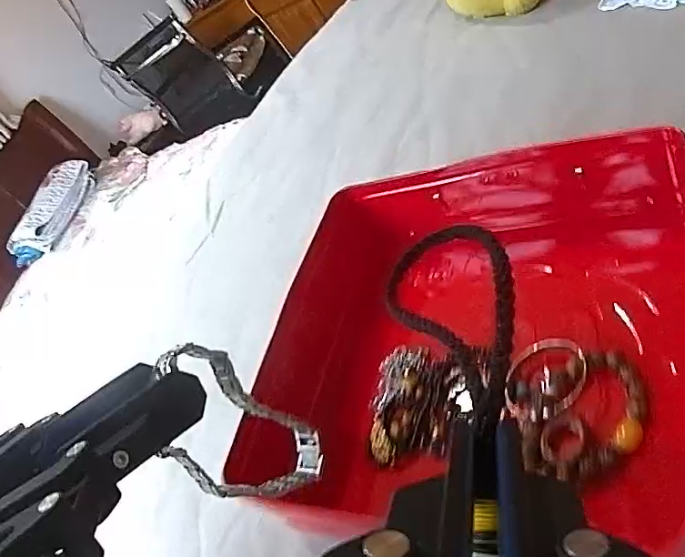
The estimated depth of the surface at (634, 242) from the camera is 12.2 in.
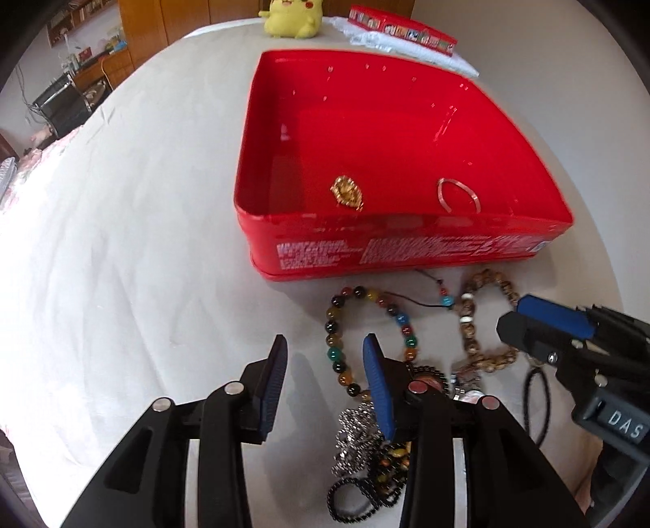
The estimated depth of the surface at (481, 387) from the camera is 5.3 in.
